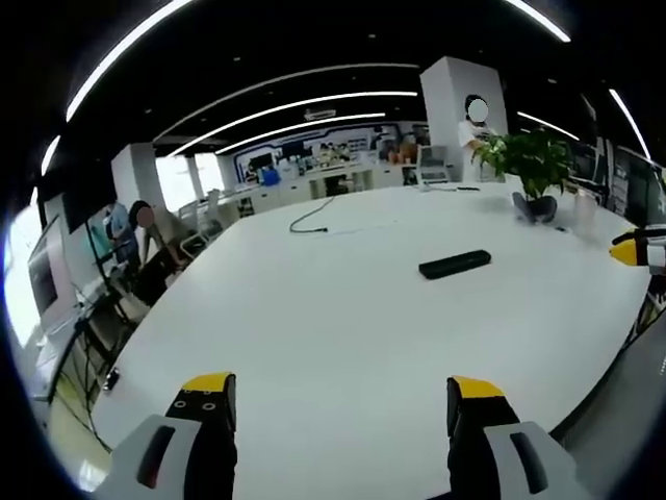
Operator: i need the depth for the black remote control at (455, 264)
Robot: 13.9 inches
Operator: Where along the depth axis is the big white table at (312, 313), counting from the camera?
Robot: 12.8 inches
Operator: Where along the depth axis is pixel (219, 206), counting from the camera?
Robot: 95.8 inches
